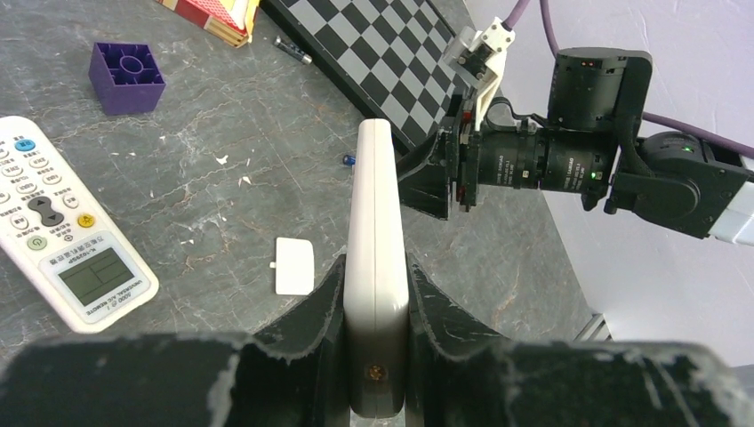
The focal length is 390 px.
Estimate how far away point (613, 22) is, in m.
0.65
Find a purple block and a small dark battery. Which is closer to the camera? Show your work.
Purple block: at (124, 73), depth ≈ 25.1 cm
Small dark battery: at (289, 48), depth ≈ 40.4 cm
Depths: 25.1 < 40.4
Closer to the camera: purple block
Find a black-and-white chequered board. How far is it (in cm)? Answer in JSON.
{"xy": [378, 40], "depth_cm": 49.0}
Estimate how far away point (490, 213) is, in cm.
58.0
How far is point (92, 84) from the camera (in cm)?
27.2
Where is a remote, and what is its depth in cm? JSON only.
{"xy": [64, 242], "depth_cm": 21.6}
